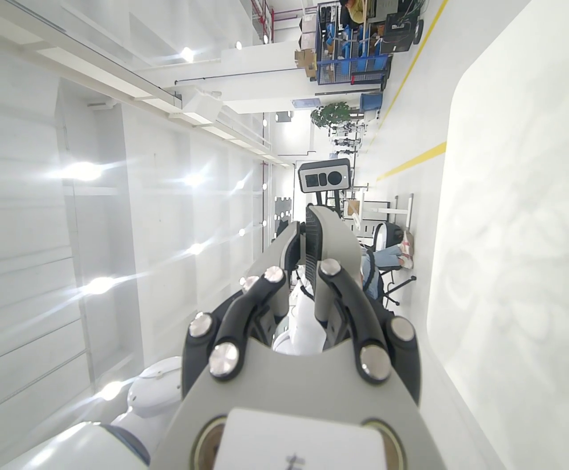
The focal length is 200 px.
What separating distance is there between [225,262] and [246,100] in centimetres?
454.9

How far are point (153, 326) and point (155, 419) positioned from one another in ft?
16.07

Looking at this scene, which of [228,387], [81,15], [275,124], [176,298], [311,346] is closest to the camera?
[228,387]

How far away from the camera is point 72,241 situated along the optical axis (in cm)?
317.2

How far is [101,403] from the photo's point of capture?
345.9cm

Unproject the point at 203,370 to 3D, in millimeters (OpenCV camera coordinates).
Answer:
(-29, 45, 59)

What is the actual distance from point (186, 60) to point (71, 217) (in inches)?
166.77

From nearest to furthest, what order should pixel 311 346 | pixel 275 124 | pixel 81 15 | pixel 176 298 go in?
pixel 311 346, pixel 81 15, pixel 176 298, pixel 275 124

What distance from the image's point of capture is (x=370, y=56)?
12.812ft

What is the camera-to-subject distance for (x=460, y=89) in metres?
0.42

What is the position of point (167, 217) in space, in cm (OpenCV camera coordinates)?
(-297.1, -5.9, 437.0)

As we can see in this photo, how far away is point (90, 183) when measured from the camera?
338.4 centimetres

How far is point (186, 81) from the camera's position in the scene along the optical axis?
500.9 centimetres

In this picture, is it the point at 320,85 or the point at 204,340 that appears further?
the point at 320,85

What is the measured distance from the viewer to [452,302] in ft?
1.25

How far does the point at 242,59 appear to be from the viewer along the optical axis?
4.89 m

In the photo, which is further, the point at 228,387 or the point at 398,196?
the point at 398,196

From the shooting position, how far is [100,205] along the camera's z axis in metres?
3.51

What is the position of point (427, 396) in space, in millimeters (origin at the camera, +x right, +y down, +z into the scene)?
(1168, 1636, 1836)

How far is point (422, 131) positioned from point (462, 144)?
8.161ft

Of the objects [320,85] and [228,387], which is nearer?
[228,387]

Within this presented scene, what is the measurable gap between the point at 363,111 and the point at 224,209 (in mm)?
4776

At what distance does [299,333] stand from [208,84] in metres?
6.53
